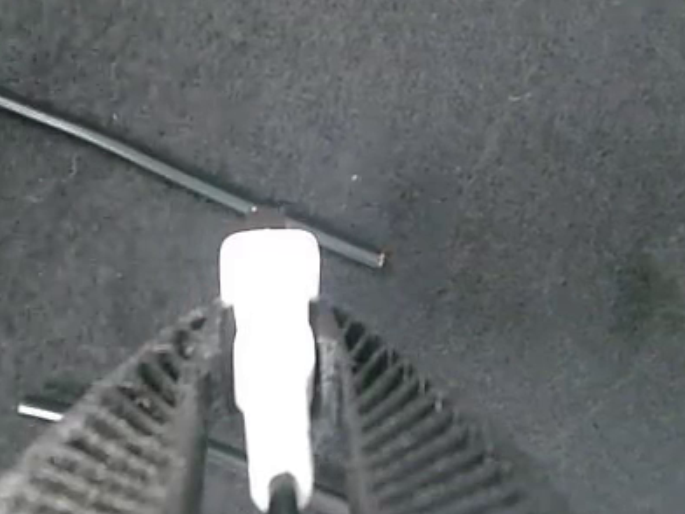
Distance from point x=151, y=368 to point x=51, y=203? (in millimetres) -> 65 millimetres
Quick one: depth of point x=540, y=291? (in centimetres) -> 17.7 centimetres
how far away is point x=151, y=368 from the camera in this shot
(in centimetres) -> 11.7 centimetres
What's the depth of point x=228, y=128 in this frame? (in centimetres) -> 16.6 centimetres
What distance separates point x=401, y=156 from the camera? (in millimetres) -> 170 millimetres
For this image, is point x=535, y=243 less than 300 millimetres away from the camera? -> yes
